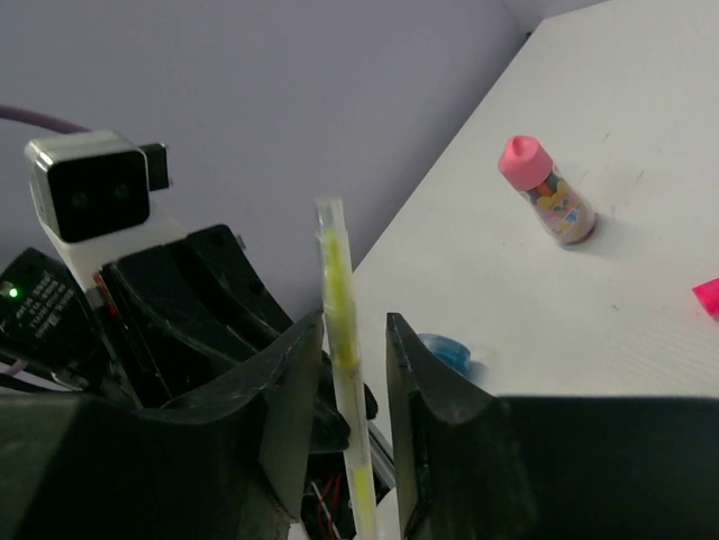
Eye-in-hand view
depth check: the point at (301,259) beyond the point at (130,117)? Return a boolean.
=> true
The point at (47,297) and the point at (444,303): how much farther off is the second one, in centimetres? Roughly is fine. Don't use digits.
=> thirty-two centimetres
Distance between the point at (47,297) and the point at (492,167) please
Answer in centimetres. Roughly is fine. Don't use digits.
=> fifty-six centimetres
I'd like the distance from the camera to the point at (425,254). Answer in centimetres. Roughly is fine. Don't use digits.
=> sixty-three centimetres
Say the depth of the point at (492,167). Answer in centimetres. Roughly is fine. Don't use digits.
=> sixty-four centimetres
